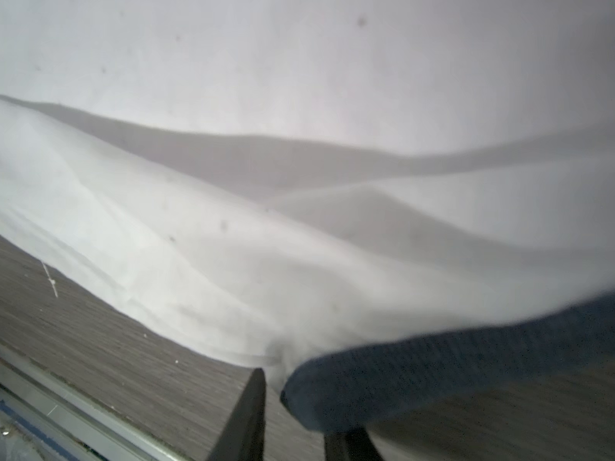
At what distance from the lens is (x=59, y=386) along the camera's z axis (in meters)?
0.175

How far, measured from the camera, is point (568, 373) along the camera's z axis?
69 mm

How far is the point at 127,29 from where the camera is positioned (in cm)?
7.6

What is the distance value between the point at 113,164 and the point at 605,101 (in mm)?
128

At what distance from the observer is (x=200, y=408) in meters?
0.127

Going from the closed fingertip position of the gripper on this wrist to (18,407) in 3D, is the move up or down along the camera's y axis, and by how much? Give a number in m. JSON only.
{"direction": "down", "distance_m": 0.090}

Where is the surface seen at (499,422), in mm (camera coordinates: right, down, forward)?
(57, 53, 79)

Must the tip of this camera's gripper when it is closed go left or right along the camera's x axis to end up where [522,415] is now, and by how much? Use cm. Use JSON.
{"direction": "right", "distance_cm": 6.6}

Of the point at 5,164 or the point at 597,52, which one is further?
the point at 5,164

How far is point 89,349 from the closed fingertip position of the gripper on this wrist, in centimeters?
14.1

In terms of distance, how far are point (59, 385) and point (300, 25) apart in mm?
255

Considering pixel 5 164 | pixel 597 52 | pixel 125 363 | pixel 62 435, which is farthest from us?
pixel 62 435

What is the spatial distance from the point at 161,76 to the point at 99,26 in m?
0.028

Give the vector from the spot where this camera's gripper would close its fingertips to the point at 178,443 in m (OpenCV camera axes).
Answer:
(-0.068, 0.061, 0.048)

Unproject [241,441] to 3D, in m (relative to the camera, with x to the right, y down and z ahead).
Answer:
(-0.016, 0.048, 0.062)

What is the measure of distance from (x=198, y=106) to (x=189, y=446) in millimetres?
162

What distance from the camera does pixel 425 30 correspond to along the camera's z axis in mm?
57

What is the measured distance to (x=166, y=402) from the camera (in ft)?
0.448

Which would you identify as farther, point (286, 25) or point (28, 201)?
point (28, 201)

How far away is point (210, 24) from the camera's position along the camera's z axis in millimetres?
68

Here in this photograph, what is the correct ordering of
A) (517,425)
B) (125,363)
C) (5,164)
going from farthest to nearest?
(125,363), (5,164), (517,425)

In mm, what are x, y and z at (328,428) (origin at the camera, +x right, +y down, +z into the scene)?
(7, 58, 81)

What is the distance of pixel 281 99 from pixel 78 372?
0.210m

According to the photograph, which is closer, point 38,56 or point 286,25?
point 286,25

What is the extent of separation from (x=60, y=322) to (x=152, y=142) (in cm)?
15.3

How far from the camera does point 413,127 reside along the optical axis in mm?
62

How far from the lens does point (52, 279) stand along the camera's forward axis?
14.5cm
